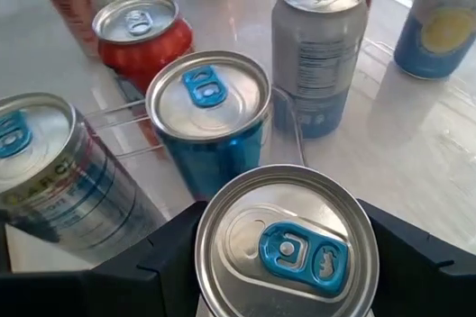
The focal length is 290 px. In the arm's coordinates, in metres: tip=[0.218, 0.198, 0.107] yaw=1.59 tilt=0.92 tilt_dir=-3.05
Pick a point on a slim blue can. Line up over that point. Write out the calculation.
Slim blue can: at (443, 25)
Going straight down, the gripper lands at: (281, 211)
Offset right in the picture: about 0.153 m
Offset up in the picture: about 0.195 m
Picture right, in the arm's axes = (cos(yaw), sin(yaw)) = (cos(1.59), sin(1.59)) = (-0.019, 1.000)
Picture up, in the arm's axes = (-sin(yaw), cos(yaw)) = (-1.000, -0.019)
Move = offset right * picture right + offset up * picture up = 0.153 * (-0.019, 1.000) + 0.195 * (-1.000, -0.019) = (-0.198, 0.149) m
New position = tip + move = (0.218, 0.198) + (-0.198, 0.149) = (0.020, 0.347) m
Distance to move = sqrt((-0.198)^2 + 0.149^2) = 0.248 m
Lined up before the move (within 0.02 m)? 0.248 >= 0.02, so no
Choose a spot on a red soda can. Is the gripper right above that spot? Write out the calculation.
Red soda can: at (143, 32)
Going straight down, the gripper lands at: (281, 211)
Offset right in the picture: about -0.078 m
Offset up in the picture: about 0.121 m
Picture right, in the arm's axes = (cos(yaw), sin(yaw)) = (cos(1.59), sin(1.59)) = (-0.019, 1.000)
Picture up, in the arm's axes = (-sin(yaw), cos(yaw)) = (-1.000, -0.019)
Move = offset right * picture right + offset up * picture up = -0.078 * (-0.019, 1.000) + 0.121 * (-1.000, -0.019) = (-0.120, -0.080) m
New position = tip + move = (0.218, 0.198) + (-0.120, -0.080) = (0.098, 0.118) m
Distance to move = sqrt((-0.120)^2 + (-0.080)^2) = 0.144 m
Lined up (within 0.02 m)? 0.144 >= 0.02, so no
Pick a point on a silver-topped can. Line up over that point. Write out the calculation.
Silver-topped can: at (43, 178)
Going straight down, the gripper lands at: (281, 211)
Offset right in the picture: about -0.076 m
Offset up in the picture: about 0.003 m
Picture right, in the arm's axes = (cos(yaw), sin(yaw)) = (cos(1.59), sin(1.59)) = (-0.019, 1.000)
Picture up, in the arm's axes = (-sin(yaw), cos(yaw)) = (-1.000, -0.019)
Move = offset right * picture right + offset up * picture up = -0.076 * (-0.019, 1.000) + 0.003 * (-1.000, -0.019) = (-0.002, -0.076) m
New position = tip + move = (0.218, 0.198) + (-0.002, -0.076) = (0.216, 0.122) m
Distance to move = sqrt((-0.002)^2 + (-0.076)^2) = 0.076 m
Lined up before the move (within 0.02 m)? 0.076 >= 0.02, so no
